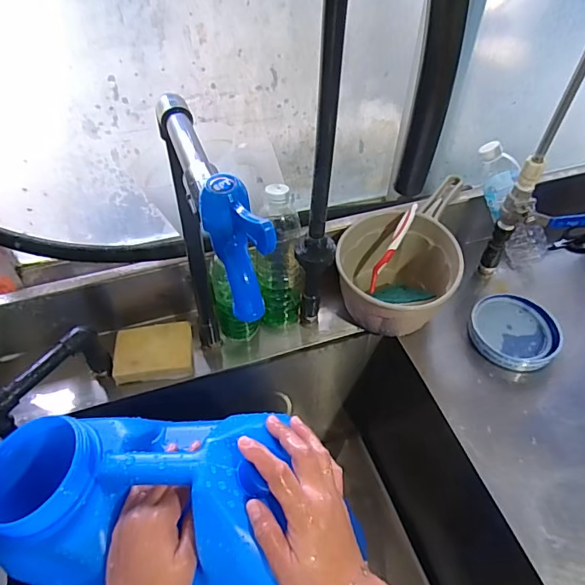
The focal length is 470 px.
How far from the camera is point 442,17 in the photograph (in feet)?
0.761

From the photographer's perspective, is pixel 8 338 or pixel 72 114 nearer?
pixel 72 114

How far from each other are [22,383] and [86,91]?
1.191ft

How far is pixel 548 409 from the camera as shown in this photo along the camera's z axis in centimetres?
61.9

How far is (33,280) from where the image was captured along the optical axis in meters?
0.756

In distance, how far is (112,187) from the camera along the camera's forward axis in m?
0.693

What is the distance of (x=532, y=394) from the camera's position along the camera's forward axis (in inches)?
24.94

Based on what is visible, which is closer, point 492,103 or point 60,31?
point 60,31

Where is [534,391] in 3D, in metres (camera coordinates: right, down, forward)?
(0.325, 0.133, 0.636)

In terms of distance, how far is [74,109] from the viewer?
0.604m

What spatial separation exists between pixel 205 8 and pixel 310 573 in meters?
0.607

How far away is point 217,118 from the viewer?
26.28 inches

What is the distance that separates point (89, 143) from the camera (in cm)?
64.0

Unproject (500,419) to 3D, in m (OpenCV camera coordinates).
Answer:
(0.265, 0.162, 0.605)

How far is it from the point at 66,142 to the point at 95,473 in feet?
1.398

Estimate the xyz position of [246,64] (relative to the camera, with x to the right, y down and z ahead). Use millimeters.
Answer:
(-61, -303, 628)

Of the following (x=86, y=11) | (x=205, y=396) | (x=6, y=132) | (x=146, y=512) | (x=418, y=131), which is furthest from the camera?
(x=205, y=396)

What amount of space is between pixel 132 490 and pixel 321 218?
35.4 centimetres

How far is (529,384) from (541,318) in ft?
0.367

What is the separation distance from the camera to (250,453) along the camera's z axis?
392 mm

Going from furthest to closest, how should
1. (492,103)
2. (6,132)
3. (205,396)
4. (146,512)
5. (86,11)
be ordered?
(205,396) → (492,103) → (6,132) → (86,11) → (146,512)

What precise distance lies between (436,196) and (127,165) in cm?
46.4
